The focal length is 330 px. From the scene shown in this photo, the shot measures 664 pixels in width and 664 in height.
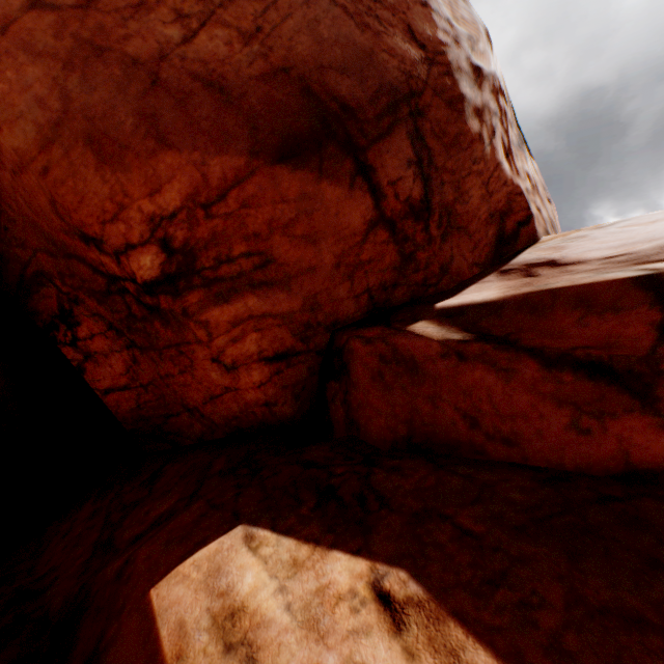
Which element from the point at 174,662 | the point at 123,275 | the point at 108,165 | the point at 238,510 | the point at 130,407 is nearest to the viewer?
the point at 174,662

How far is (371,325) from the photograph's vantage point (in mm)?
5379

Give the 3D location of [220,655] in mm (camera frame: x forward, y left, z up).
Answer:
(2586, 869, -2517)

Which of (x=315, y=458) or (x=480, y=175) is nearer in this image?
(x=315, y=458)

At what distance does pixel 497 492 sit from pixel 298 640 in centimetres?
216

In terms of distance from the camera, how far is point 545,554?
268cm

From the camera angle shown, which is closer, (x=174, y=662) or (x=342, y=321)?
(x=174, y=662)

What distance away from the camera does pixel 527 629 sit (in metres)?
2.32

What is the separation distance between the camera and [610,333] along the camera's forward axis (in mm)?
3717

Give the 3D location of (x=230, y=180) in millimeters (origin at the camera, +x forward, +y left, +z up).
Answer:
(4512, 1375, 2066)

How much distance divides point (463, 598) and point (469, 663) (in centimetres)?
41

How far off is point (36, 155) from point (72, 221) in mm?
841

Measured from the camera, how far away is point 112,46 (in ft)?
14.4

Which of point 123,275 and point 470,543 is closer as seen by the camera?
point 470,543

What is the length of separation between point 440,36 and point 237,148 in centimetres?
408

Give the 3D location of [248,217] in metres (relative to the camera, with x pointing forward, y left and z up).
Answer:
(4.54, 1.14, 1.57)

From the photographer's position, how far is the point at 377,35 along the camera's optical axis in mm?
4801

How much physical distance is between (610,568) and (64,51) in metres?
7.82

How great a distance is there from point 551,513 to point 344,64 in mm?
5940

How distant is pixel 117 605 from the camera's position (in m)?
3.32

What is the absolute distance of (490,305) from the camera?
4.77 m

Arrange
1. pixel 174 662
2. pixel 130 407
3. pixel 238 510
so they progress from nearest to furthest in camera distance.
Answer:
pixel 174 662, pixel 238 510, pixel 130 407

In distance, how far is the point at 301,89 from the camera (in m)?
4.64
